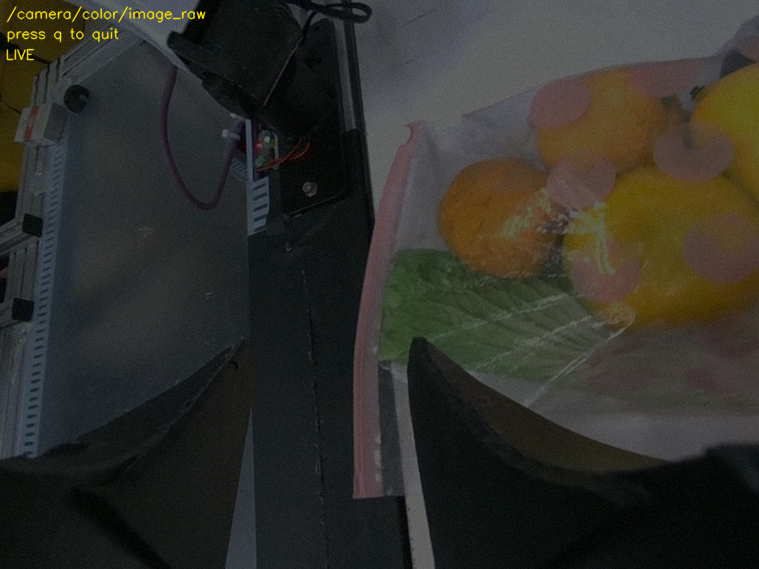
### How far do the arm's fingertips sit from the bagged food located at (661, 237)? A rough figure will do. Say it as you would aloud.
One hundred twenty-eight millimetres

